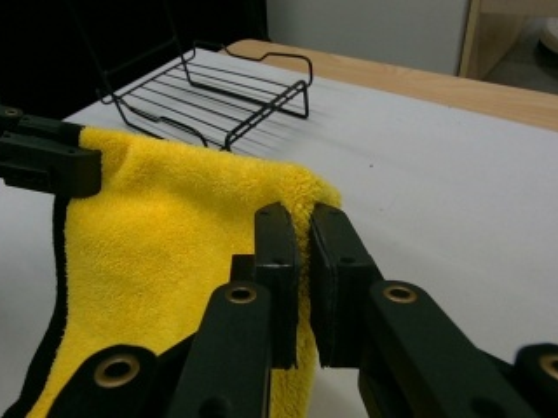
1. How far into the scene is the spot at pixel <414, 121>, counting from the camera (centimeters)?
Roughly 36.6 centimetres.
2. How far into the scene is the spot at pixel <510, 283>, counting from the camera (centimeters)?
Roughly 23.0 centimetres.
3. How far into the scene is the spot at pixel <525, 208>, counting from the camera (centimeters)?
Roughly 27.0 centimetres.
4. How far into the scene is the spot at pixel <163, 309>, counting from the camera (centimeters)?
Roughly 15.0 centimetres.
5. How far into the scene is the spot at pixel <210, 215>, counting from the camera (centimeters)?
Roughly 15.2 centimetres.
6. How far into the scene is the spot at pixel <147, 314>, counting from the camera (centimeters)?
Roughly 15.2 centimetres.
7. Let me check the distance from the spot at pixel <510, 283> to the spot at pixel <210, 215>. Report lengths in centimeters.
Roughly 18.7 centimetres.
8. What's the range from the camera to the spot at pixel <58, 152> (centimeters)?
Roughly 15.4 centimetres.
